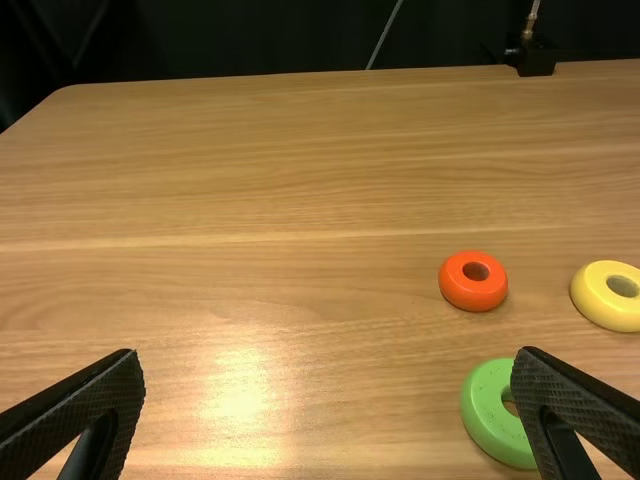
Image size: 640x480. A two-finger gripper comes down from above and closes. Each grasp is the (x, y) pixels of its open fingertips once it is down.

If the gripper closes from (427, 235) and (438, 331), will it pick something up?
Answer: No

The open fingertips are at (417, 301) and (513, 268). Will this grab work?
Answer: Yes

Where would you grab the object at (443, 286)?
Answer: [[422, 273], [521, 305]]

